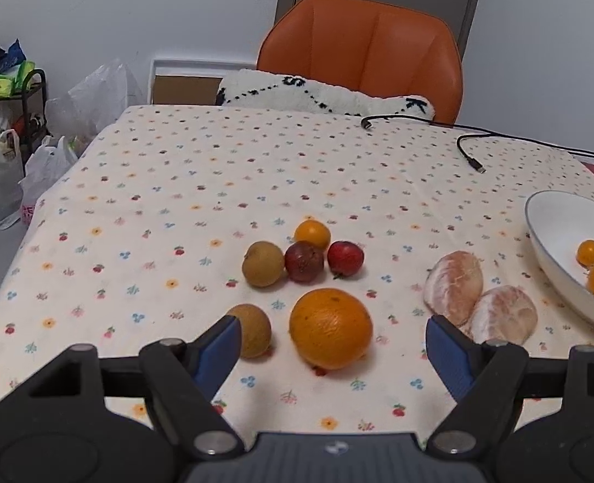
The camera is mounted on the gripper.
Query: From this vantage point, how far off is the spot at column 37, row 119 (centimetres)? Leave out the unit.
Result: 143.8
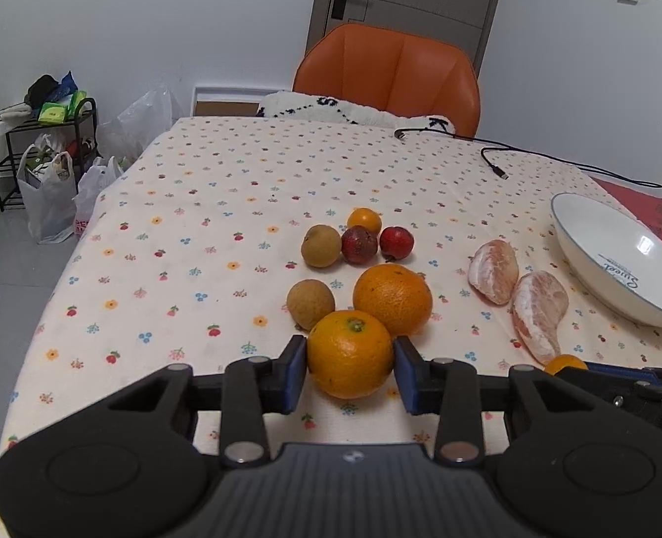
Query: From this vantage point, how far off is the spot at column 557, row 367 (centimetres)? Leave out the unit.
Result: 16.3
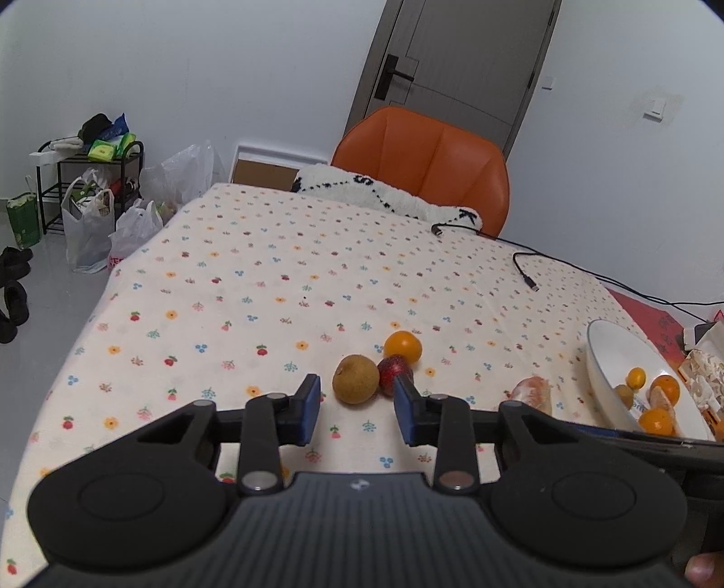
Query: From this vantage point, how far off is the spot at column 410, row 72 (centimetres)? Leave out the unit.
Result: 132.5
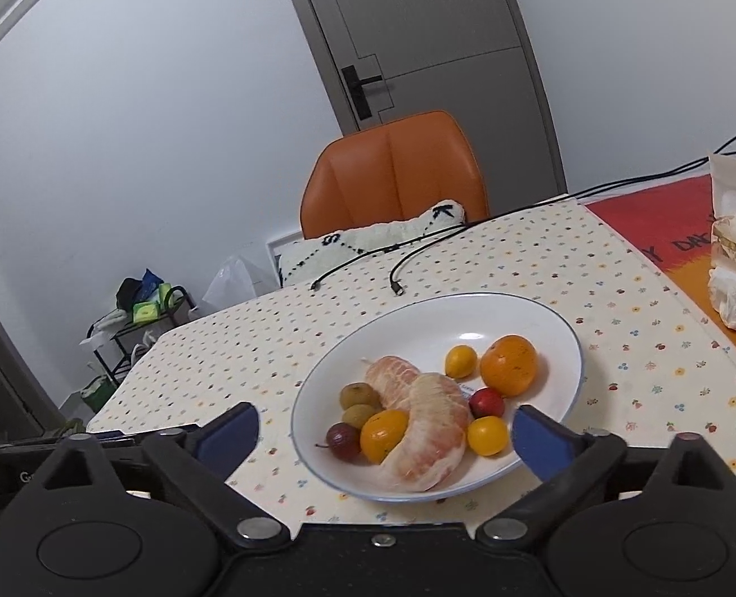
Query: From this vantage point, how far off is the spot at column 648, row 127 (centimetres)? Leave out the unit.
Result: 91.3
